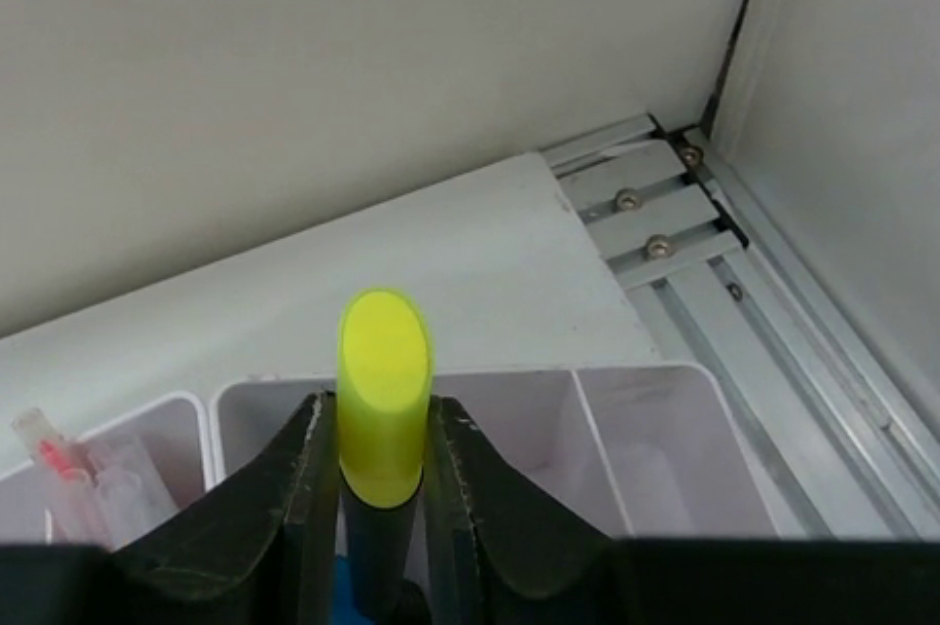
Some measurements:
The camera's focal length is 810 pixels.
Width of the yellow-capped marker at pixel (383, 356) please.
Roughly 1.4 centimeters.
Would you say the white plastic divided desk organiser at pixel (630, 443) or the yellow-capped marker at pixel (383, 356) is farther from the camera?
The white plastic divided desk organiser.
